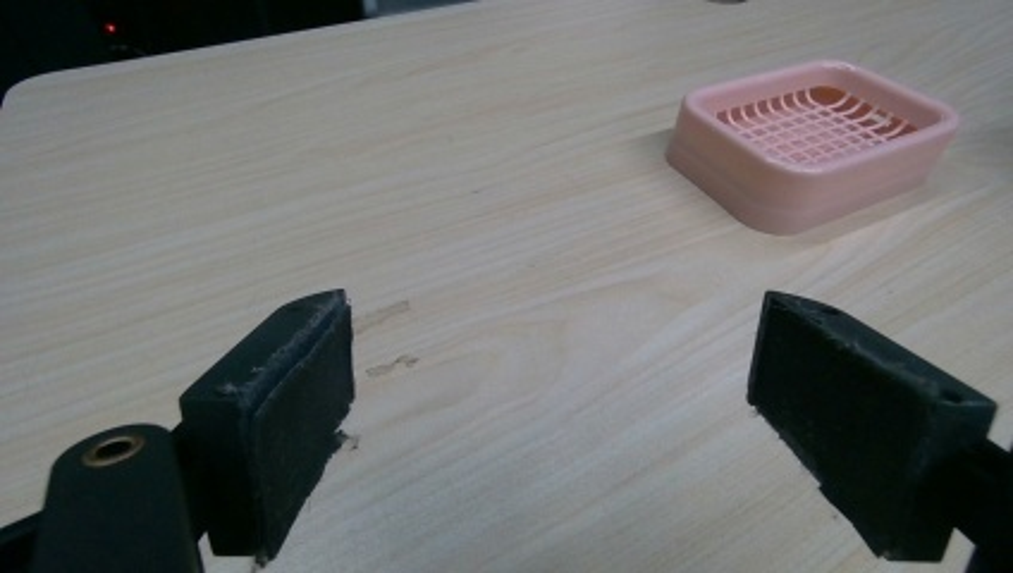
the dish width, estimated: 13.2 centimetres
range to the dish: 26.9 centimetres
